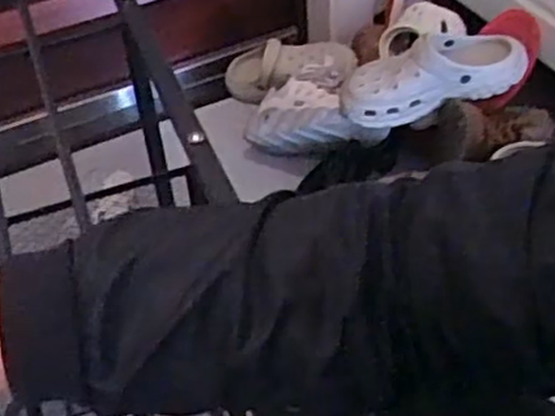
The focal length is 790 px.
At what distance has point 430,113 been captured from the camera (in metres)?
1.135

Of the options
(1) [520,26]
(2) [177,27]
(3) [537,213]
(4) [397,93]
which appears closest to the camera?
(3) [537,213]

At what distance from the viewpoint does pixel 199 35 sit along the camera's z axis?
58.12 inches

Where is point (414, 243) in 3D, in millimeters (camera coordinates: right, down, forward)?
(59, 15, 341)

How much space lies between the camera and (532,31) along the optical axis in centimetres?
121.2

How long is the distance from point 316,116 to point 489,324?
2.883ft

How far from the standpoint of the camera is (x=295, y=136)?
122.7 cm

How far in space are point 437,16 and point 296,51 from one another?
24.1 cm

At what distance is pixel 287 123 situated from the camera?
1244mm

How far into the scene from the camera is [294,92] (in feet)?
4.124

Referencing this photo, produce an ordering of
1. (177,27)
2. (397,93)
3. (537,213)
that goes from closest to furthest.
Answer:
(537,213), (397,93), (177,27)

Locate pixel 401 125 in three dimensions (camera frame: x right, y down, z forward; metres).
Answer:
(0.181, -0.120, 1.154)

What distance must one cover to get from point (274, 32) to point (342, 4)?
140mm

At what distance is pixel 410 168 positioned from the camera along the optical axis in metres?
1.266

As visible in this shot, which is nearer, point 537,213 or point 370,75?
point 537,213

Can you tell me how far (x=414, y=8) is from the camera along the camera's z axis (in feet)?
4.310

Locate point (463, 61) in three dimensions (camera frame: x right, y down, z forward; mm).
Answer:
(263, -208, 1125)

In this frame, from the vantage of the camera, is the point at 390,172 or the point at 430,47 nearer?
the point at 430,47

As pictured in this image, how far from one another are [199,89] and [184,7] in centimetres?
16.3

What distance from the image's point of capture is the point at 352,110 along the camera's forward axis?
3.685ft

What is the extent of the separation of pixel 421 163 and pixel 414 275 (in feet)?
3.132

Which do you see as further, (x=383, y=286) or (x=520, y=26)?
(x=520, y=26)

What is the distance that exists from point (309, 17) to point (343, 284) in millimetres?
1250
